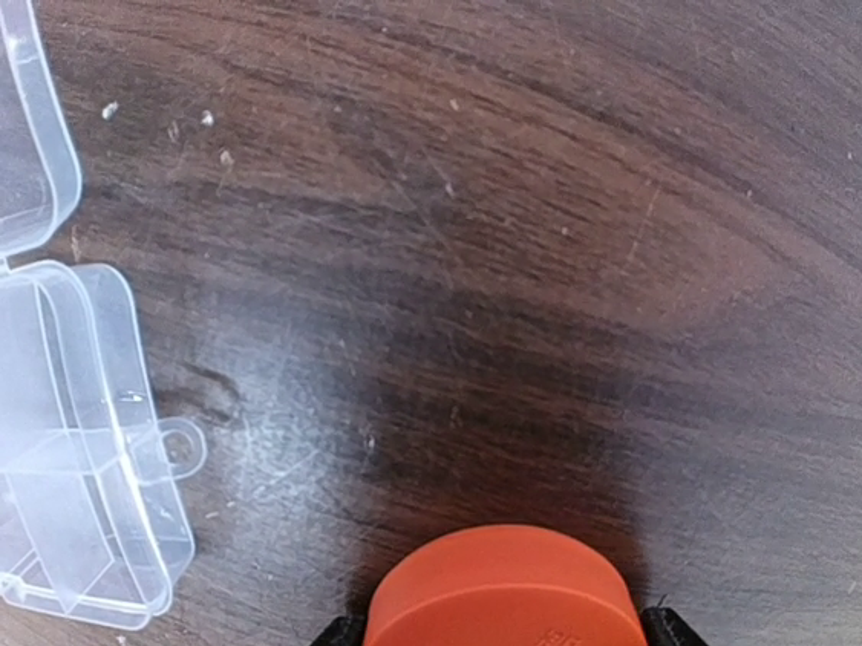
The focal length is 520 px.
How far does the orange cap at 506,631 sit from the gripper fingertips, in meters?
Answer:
0.021m
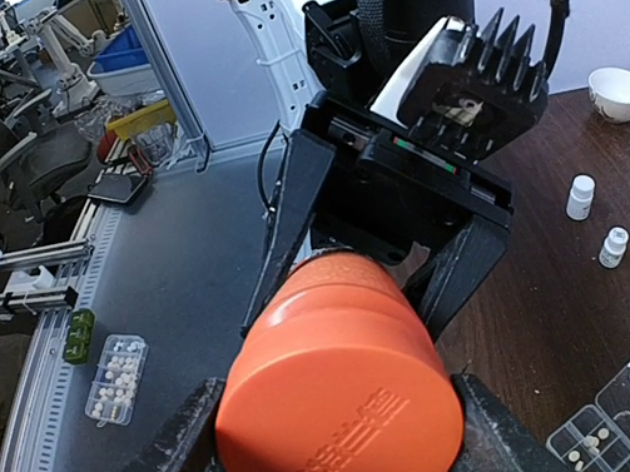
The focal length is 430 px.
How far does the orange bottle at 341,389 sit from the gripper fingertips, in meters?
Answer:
0.027m
